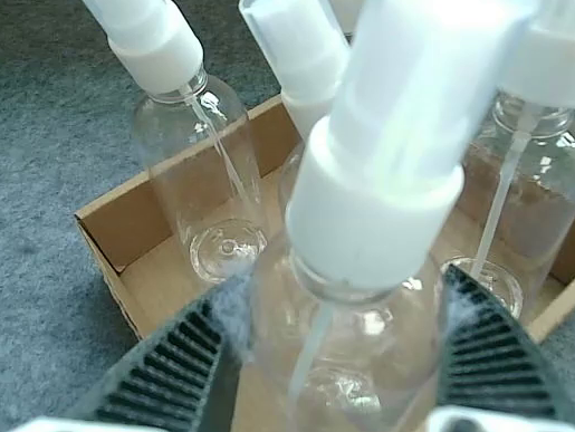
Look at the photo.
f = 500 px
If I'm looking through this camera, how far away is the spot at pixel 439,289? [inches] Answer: 4.0 inches
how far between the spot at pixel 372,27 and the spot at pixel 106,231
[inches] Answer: 7.4 inches
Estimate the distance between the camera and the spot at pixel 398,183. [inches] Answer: 2.7 inches
